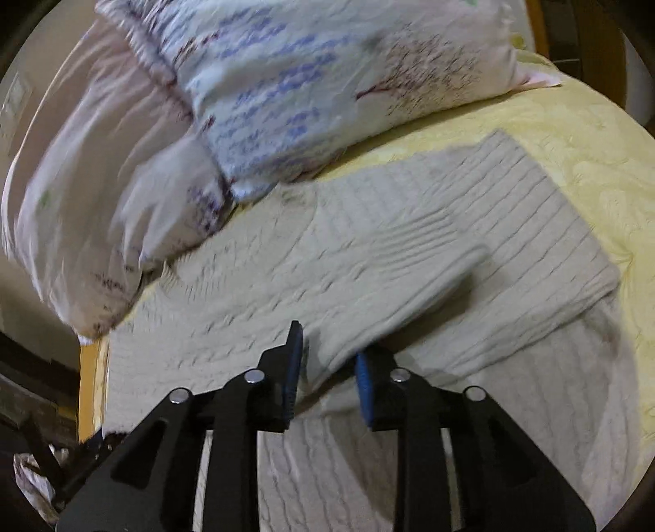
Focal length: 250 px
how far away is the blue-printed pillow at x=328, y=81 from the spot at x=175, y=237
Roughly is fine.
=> Around 226 millimetres
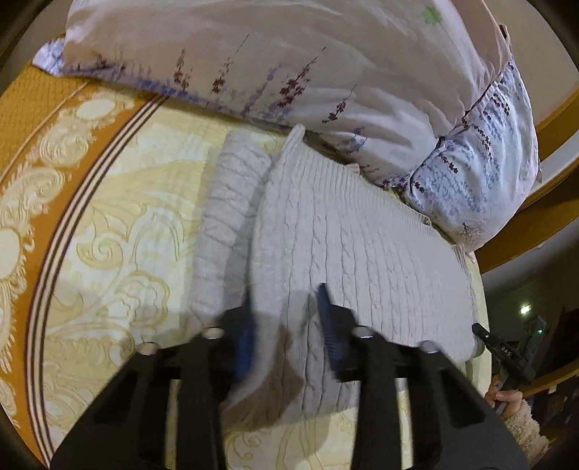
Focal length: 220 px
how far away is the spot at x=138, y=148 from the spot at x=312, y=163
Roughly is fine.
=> Around 157 millimetres
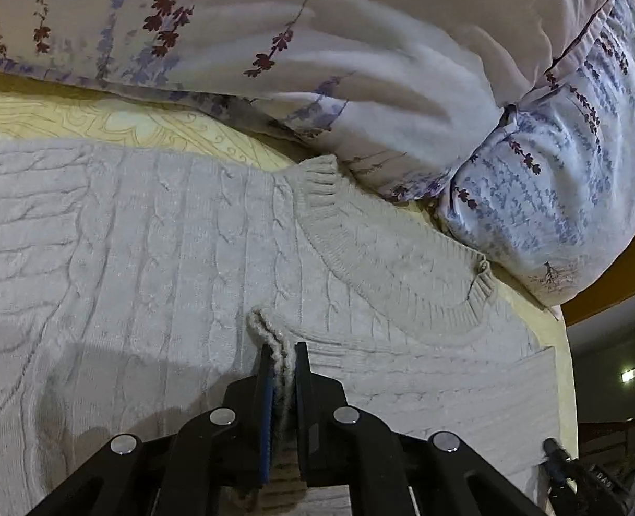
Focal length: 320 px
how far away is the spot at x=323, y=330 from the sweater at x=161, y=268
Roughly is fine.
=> Around 74 millimetres
